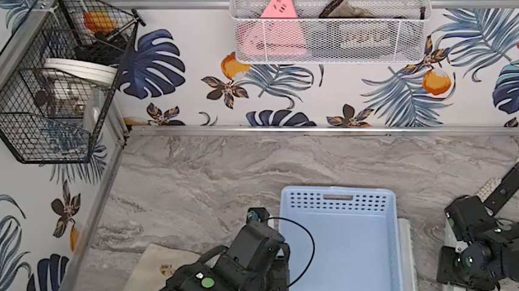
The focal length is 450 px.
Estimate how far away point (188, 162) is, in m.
1.168
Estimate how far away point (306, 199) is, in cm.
102.8
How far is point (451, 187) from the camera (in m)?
1.124
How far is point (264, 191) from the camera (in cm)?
111.1
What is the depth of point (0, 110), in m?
0.742
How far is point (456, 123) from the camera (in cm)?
128.4
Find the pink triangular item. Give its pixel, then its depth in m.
(276, 33), 0.885 m
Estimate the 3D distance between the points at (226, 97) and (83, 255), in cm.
52.0
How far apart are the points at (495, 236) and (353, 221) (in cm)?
42.0
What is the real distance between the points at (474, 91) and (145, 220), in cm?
88.3
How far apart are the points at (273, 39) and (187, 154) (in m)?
0.438
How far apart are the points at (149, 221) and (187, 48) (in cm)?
42.2
